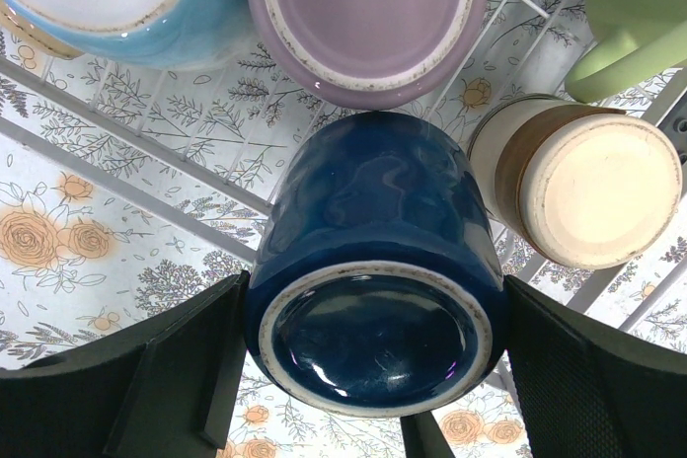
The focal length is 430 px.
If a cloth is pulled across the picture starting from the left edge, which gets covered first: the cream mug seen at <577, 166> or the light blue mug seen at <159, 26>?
the light blue mug
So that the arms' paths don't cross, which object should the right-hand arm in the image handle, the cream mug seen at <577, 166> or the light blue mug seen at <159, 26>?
the cream mug
